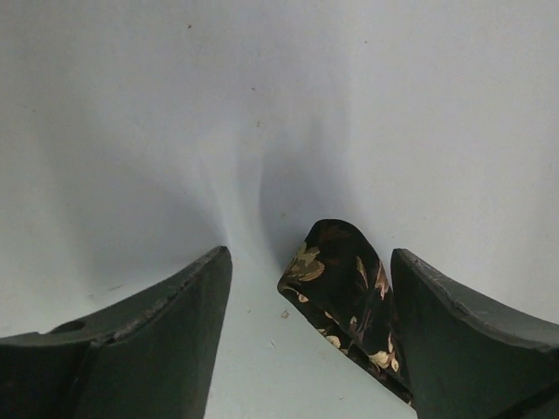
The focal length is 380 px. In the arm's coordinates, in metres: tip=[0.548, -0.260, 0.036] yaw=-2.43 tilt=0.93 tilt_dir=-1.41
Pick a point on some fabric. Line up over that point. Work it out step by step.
Fabric: pixel (334, 284)
Where the gripper would land: (306, 254)
Gap right in the picture ≈ 0.005 m
Gap up in the picture ≈ -0.011 m
Picture right, in the arm's axes = (cos(yaw), sin(yaw)) = (cos(-2.43), sin(-2.43)) = (-0.757, -0.653)
Picture up, in the arm's axes = (-sin(yaw), cos(yaw)) = (0.653, -0.757)
Move = gap right · picture right + gap up · picture up = 0.005 · (-0.757, -0.653) + (-0.011) · (0.653, -0.757) = (-0.011, 0.005) m
Goal = tip + move = (0.548, -0.260) + (-0.011, 0.005) = (0.537, -0.255) m
Distance to move = √((-0.011)² + 0.005²) = 0.012 m
Lined up before moving (within 0.02 m)? 0.012 < 0.02, so yes
